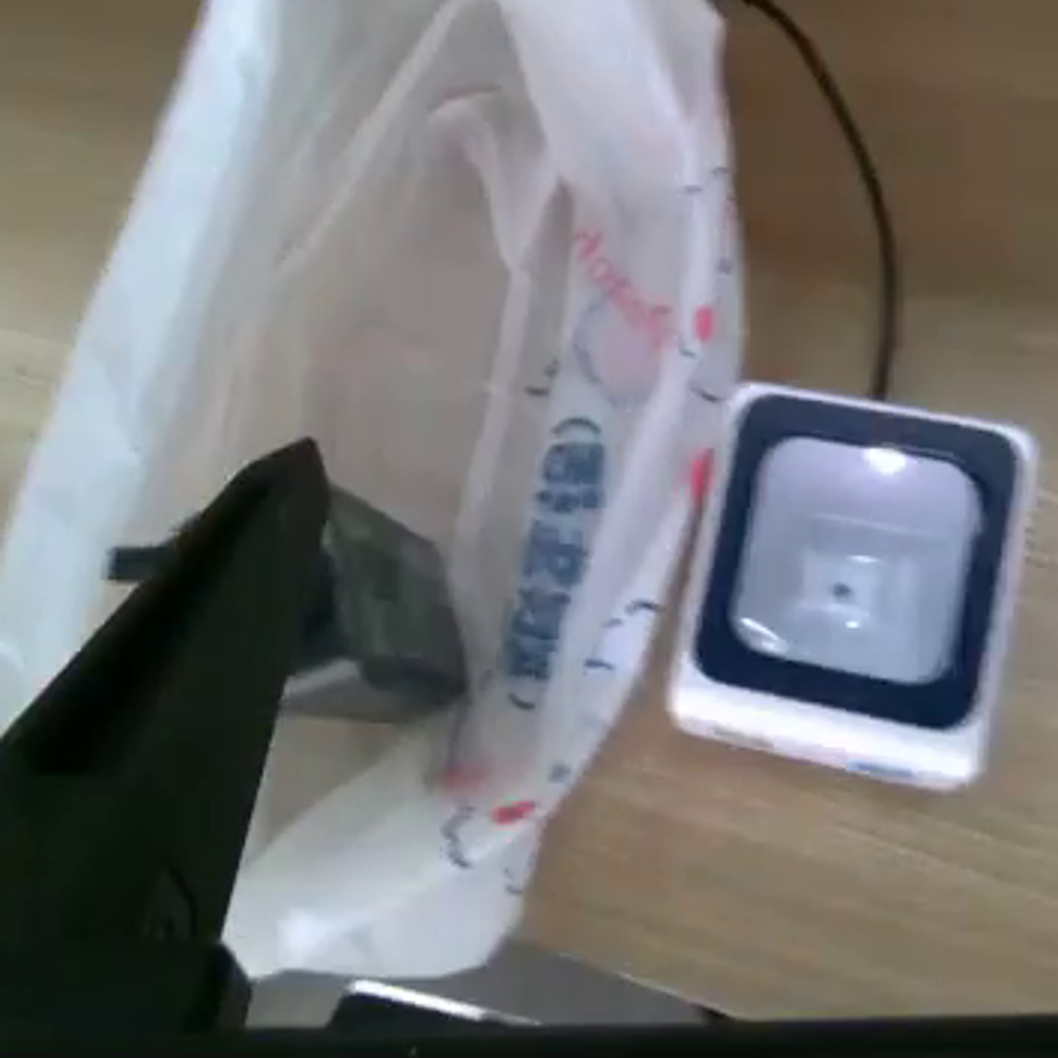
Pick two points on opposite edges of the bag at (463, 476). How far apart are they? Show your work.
Physical size ≈ 18.1 cm
Edge pixels: (82, 332), (678, 557)
Apparent size = √((678 - 82)² + (557 - 332)²) = 637 px
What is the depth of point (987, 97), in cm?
40.4
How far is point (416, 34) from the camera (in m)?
0.368
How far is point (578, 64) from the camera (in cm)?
33.7
